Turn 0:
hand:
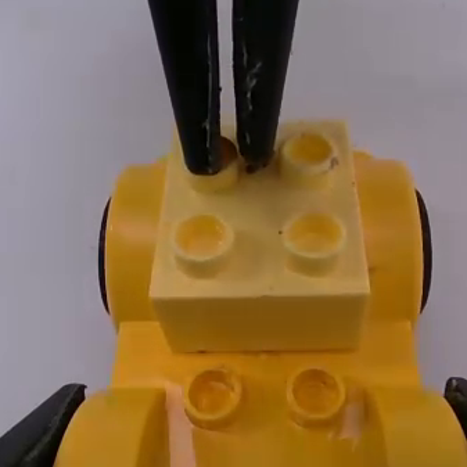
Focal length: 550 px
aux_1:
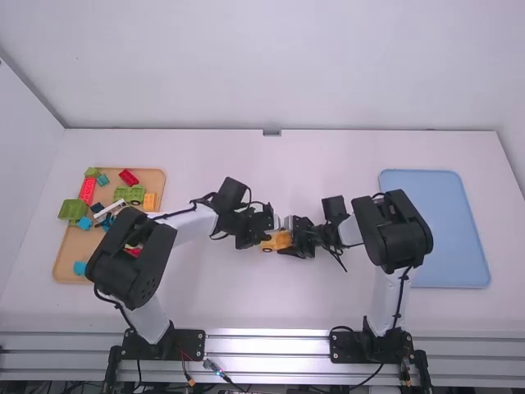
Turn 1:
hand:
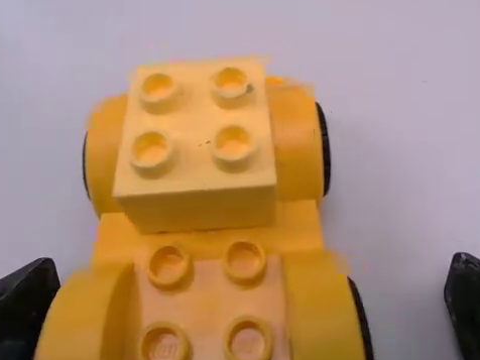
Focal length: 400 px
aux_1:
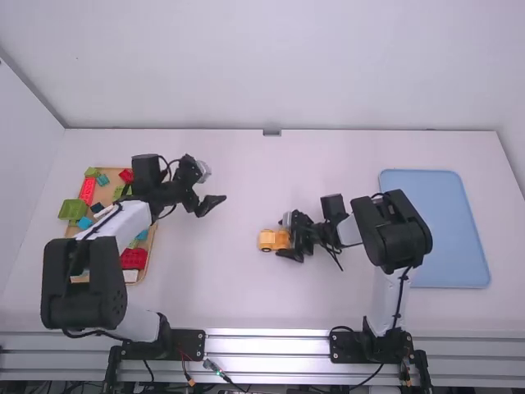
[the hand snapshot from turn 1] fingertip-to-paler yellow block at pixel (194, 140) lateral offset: 1.3 cm left
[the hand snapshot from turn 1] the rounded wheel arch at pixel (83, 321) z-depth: 6.9 cm
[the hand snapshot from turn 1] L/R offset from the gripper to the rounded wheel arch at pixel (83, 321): 3.0 cm left
